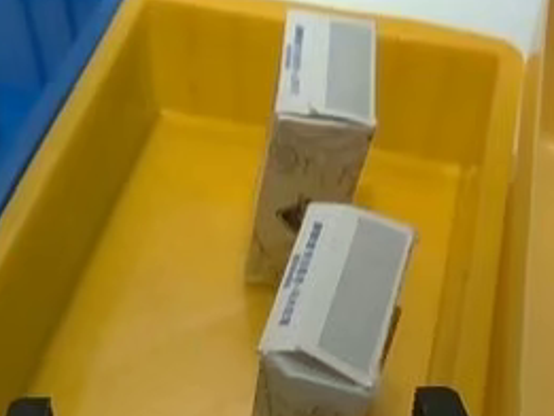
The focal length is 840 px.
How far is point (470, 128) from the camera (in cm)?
39.1
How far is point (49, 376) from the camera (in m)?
0.351
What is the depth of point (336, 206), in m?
0.260
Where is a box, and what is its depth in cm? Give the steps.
Location: (321, 124)
Endpoints: (268, 144), (364, 160)
Span in the image = sqrt((364 - 268)^2 + (160 - 144)^2) = 97 px
Physical span: about 3.5 cm
Distance from the camera = focal length * physical span / span in the image = 840 * 3.5 / 97 = 30.3 cm
